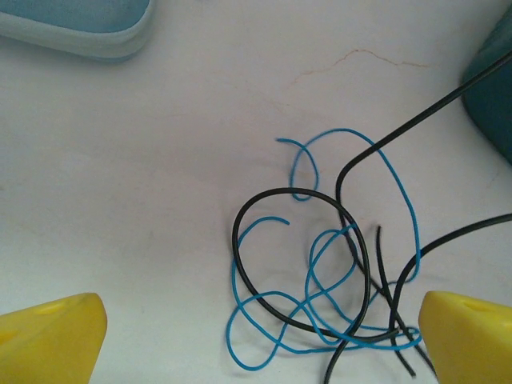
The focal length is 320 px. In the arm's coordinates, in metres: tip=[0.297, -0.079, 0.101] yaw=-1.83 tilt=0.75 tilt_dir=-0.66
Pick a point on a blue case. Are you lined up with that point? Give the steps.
Blue case: at (104, 30)
Spot straight below the gripper: (208, 289)
Error right in the image: about -0.059 m
Error up in the image: about 0.123 m
Image right, in the arm's axes = (cos(yaw), sin(yaw)) = (cos(-1.83), sin(-1.83)) = (-0.256, -0.967)
Image up, in the arm's axes = (-sin(yaw), cos(yaw)) = (0.967, -0.256)
Move = error right * image right + error up * image up = -0.059 * (-0.256, -0.967) + 0.123 * (0.967, -0.256) = (0.134, 0.026) m
Goal = tip + move = (0.297, -0.079) + (0.134, 0.026) = (0.431, -0.053) m
Distance to move = sqrt(0.134^2 + 0.026^2) = 0.136 m
Lined up (within 0.02 m)? 0.136 >= 0.02, so no
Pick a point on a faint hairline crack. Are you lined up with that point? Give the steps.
Faint hairline crack: at (301, 75)
Spot straight below the gripper: (208, 289)
Error right in the image: about 0.060 m
Error up in the image: about 0.140 m
Image right, in the arm's axes = (cos(yaw), sin(yaw)) = (cos(-1.83), sin(-1.83)) = (-0.256, -0.967)
Image up, in the arm's axes = (-sin(yaw), cos(yaw)) = (0.967, -0.256)
Move = error right * image right + error up * image up = 0.060 * (-0.256, -0.967) + 0.140 * (0.967, -0.256) = (0.120, -0.094) m
Goal = tip + move = (0.297, -0.079) + (0.120, -0.094) = (0.417, -0.173) m
Distance to move = sqrt(0.120^2 + (-0.094)^2) = 0.152 m
Lined up (within 0.02 m)? 0.152 >= 0.02, so no
